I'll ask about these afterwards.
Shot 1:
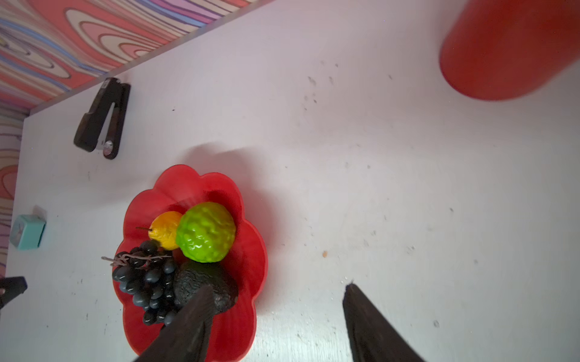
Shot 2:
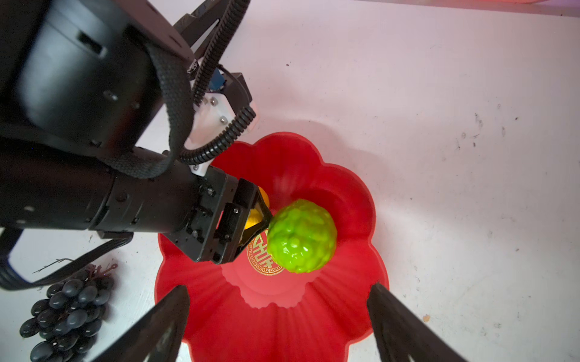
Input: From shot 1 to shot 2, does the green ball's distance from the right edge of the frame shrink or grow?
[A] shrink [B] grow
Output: A
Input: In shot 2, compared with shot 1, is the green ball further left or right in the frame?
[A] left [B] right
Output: B
